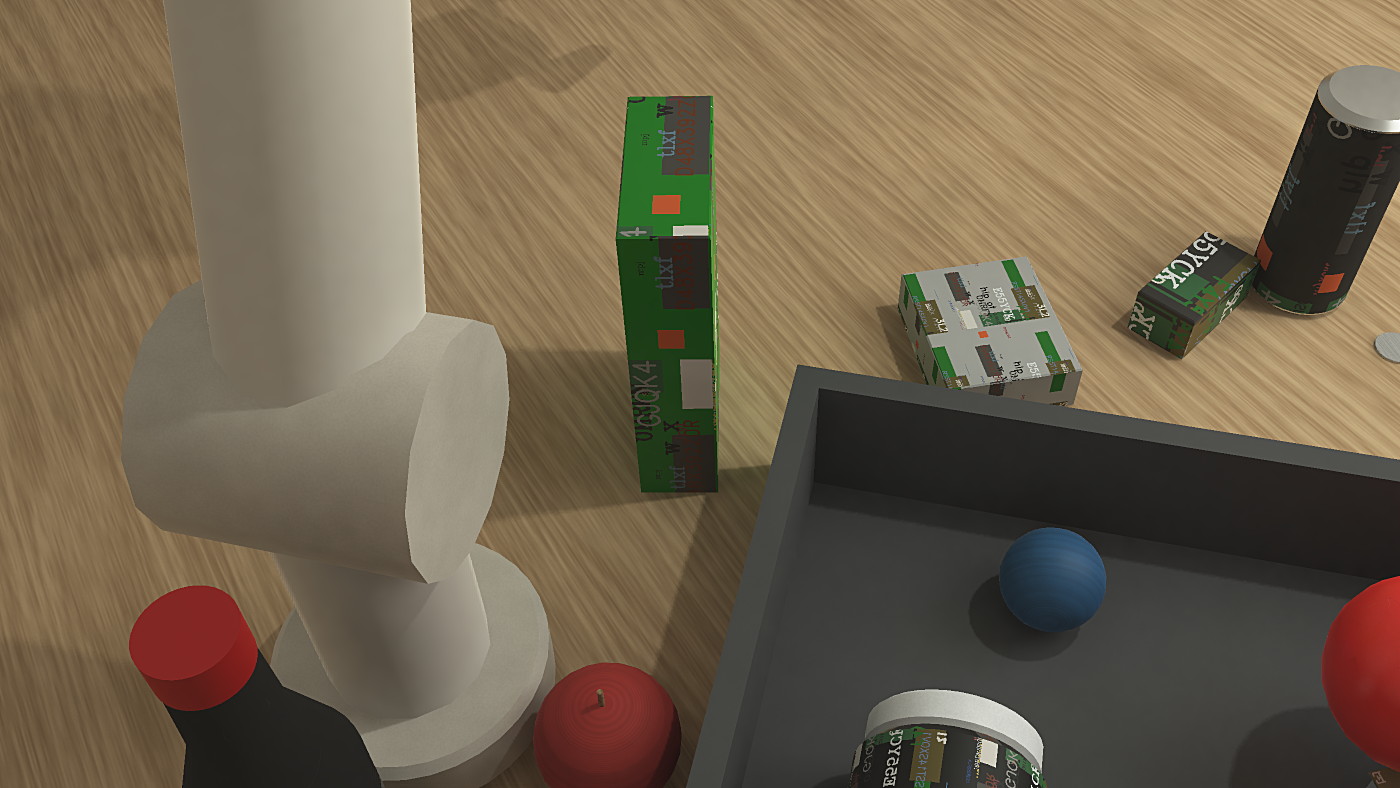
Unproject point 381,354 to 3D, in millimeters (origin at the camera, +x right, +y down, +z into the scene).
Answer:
(-103, -13, 438)

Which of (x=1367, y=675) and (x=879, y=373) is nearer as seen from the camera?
(x=1367, y=675)

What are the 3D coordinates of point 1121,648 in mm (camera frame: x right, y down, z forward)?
(192, 116, 617)

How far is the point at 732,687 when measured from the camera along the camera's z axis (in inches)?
20.84

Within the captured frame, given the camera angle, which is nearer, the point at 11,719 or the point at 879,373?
the point at 11,719

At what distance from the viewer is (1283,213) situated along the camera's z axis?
2.367 ft

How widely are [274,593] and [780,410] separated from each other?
27.1cm

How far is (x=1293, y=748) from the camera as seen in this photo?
0.583 m

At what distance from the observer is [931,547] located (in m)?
0.656

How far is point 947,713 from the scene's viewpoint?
1.701 feet

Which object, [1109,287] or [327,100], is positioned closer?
[327,100]

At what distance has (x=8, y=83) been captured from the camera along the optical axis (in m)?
0.934

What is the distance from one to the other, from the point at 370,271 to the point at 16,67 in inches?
26.45

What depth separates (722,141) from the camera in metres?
0.871

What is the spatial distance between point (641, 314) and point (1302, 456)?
0.297m

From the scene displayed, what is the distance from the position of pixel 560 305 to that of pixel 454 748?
29.4cm

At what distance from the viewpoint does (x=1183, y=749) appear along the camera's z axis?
58.4 centimetres

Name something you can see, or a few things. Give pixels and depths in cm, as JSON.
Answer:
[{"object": "ball", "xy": [1052, 579], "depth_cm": 59.2}, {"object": "can", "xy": [1332, 192], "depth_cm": 68.9}]
